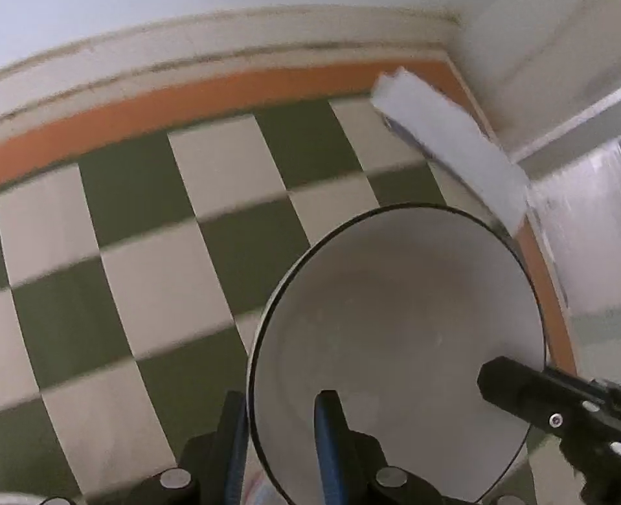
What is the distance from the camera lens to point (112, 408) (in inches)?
8.85

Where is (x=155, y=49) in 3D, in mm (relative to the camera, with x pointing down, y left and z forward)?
(-174, 126, 288)

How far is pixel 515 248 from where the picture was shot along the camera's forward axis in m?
0.377

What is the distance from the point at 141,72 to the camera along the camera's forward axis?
0.300m

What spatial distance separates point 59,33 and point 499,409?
0.356 metres

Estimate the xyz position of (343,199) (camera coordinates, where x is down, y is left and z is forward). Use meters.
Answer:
(-0.043, -0.027, 0.323)

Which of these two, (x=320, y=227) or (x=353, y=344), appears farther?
(x=320, y=227)

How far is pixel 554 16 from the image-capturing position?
1.031 feet

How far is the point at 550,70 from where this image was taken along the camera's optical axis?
1.150ft

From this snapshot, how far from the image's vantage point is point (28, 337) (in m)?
0.218

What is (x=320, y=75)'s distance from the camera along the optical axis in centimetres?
35.7

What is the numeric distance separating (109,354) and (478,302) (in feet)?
0.730

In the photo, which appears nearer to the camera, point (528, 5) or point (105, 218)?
point (105, 218)

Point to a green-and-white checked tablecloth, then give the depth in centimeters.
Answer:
[69, 273], 24.0 centimeters

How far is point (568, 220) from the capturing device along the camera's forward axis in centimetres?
46.2

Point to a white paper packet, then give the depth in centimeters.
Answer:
[451, 144], 36.5 centimeters

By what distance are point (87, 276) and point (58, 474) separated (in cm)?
14.0

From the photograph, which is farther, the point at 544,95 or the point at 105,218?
the point at 544,95

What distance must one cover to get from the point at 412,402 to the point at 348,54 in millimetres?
352
